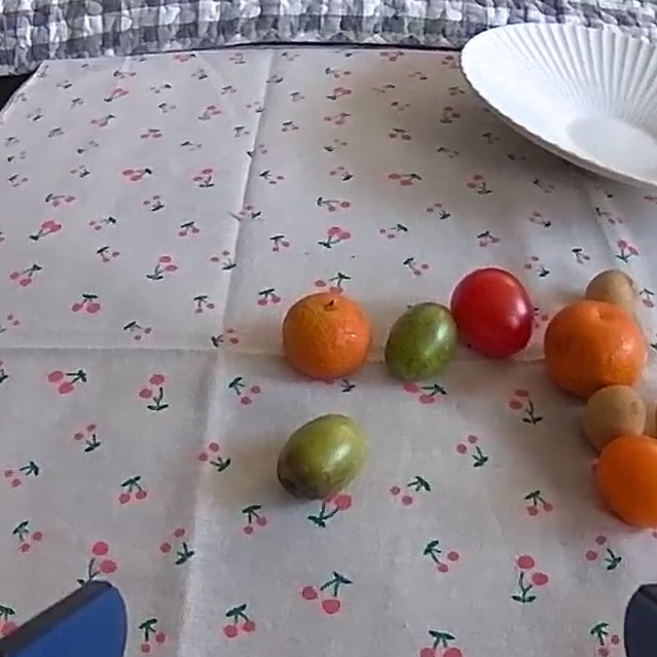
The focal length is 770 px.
Where would you grab the red tomato at <490, 305>, its left or right side, to pull it out toward the nearest side edge of the image? Answer in JSON.
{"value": "right"}
If something is placed just right of the red tomato at <490, 305> in the picture, is it on the side of the red tomato at <490, 305> that faces the green fruit at <325, 453>? Answer in JSON.
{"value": "no"}
Working up from the photo's lower edge, would the green fruit at <325, 453> be met later than the red tomato at <490, 305>? Answer in JSON.
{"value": "no"}
In a NumPy image array indexed as img[row, col] with row 0 at the top, is the row index of the red tomato at <490, 305> larger than that of the green fruit at <325, 453>? Answer in JSON.
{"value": "no"}
